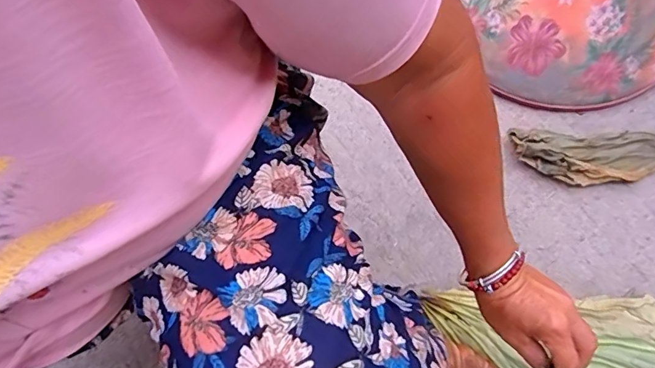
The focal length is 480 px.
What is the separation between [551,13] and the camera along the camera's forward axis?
0.67 metres

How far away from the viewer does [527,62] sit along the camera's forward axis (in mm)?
699

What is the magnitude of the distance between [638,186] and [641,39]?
22.1 centimetres

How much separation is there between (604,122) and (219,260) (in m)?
0.67

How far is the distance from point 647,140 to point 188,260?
2.244 feet

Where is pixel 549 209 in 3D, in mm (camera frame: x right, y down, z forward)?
(315, 37, 658)

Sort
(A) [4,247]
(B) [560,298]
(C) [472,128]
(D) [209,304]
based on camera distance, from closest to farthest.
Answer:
(A) [4,247] < (D) [209,304] < (C) [472,128] < (B) [560,298]

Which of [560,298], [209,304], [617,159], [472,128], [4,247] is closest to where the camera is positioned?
[4,247]

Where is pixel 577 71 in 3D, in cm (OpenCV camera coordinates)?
(36.1, -16.2, 67.9)

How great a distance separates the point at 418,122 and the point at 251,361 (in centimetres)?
20.7

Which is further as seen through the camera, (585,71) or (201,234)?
(585,71)

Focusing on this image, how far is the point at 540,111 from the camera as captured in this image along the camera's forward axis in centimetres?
72.1

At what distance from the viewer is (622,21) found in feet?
2.21

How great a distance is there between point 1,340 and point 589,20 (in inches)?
29.50

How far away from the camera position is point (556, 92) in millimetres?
701

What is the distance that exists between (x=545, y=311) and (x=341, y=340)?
261 millimetres

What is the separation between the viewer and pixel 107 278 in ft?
0.84

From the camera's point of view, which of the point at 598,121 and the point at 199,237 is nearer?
the point at 199,237

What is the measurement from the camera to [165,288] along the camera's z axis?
0.26m

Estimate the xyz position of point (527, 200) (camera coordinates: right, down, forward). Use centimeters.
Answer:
(28.5, 2.4, 66.6)

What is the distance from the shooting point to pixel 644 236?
2.072 ft

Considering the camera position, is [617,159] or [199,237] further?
[617,159]

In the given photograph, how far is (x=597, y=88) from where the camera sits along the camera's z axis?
693 mm
